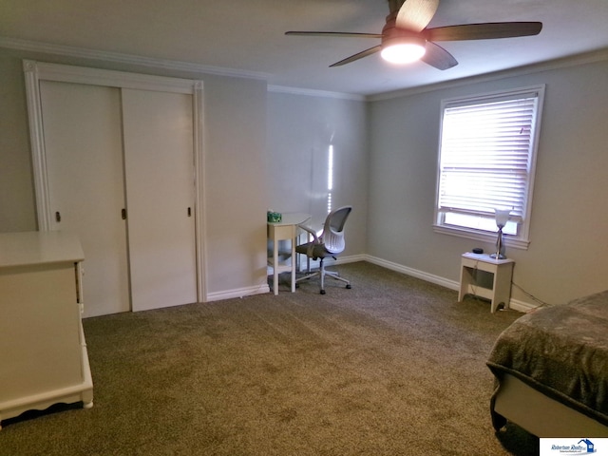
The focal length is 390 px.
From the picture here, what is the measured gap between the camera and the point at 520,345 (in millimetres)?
1932

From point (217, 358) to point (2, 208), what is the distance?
2.15 m

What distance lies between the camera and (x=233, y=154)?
404cm

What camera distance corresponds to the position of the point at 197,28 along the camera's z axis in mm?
2674

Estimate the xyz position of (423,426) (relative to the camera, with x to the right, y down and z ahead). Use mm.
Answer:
(661, 1099, 2162)

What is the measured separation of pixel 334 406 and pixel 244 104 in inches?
118

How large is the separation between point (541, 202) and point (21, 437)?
169 inches

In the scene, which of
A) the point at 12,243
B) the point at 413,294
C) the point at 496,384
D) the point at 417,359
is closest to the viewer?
the point at 496,384

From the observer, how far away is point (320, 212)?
5.36 meters

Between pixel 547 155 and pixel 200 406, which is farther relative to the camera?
pixel 547 155

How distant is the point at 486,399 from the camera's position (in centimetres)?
241

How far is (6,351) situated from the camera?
2076mm

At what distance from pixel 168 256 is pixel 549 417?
332 centimetres

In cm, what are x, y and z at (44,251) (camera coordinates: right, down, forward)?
(-152, 14, 228)

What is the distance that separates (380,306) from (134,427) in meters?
2.55

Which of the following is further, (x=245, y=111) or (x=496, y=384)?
(x=245, y=111)

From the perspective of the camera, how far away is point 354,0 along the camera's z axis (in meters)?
2.18

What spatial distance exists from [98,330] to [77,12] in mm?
2433

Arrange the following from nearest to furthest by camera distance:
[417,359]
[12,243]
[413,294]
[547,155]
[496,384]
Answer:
[496,384], [12,243], [417,359], [547,155], [413,294]

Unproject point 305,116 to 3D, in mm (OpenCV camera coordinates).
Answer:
(18, -1437, 5016)

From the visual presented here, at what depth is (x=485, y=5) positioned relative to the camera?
2236 millimetres

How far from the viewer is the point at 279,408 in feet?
7.58
